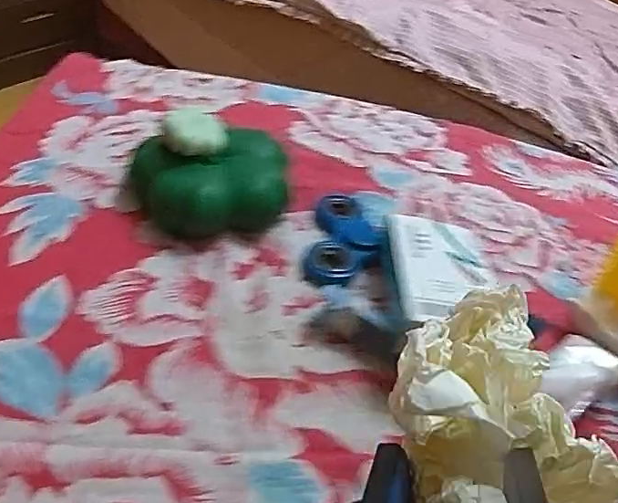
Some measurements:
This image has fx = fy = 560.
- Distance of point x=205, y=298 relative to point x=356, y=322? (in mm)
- 72 millimeters
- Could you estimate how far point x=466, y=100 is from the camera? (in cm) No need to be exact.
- 83 centimeters
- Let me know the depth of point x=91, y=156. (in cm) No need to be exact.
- 33 centimeters
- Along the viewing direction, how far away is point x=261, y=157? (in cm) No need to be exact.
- 31 centimeters
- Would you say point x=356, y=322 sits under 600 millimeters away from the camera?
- Yes
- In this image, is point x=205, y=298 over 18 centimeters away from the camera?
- Yes
